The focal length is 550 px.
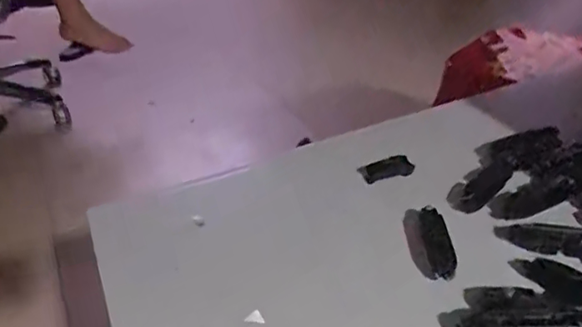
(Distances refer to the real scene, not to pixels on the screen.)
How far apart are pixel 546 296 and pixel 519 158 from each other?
190 millimetres

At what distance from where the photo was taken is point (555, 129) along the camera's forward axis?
57.8cm

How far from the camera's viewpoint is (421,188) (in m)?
0.512

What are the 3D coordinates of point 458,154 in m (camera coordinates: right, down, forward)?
(0.167, -0.009, 0.552)

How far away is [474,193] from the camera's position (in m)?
0.508

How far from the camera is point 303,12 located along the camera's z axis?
487 mm

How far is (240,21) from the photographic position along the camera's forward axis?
1.443 ft

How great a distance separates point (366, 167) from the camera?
0.542 m

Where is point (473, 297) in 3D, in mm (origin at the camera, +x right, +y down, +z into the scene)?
(134, 98, 406)

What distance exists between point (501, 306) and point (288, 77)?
1.026 feet

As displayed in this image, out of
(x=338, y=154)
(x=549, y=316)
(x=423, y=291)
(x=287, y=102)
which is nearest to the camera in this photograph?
(x=549, y=316)

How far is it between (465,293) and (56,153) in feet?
1.182

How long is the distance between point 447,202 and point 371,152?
0.092 meters

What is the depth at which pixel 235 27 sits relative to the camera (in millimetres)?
451

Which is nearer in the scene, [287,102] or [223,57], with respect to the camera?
[223,57]

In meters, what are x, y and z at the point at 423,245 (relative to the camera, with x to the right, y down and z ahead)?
(0.109, 0.067, 0.451)

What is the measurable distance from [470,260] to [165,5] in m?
0.292

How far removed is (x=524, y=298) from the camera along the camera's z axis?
1.277 feet

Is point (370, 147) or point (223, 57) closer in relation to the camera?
point (223, 57)

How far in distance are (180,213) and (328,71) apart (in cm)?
23.5

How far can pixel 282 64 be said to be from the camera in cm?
55.4

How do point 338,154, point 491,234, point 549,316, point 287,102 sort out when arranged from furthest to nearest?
1. point 287,102
2. point 338,154
3. point 491,234
4. point 549,316

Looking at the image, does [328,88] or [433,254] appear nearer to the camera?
[433,254]
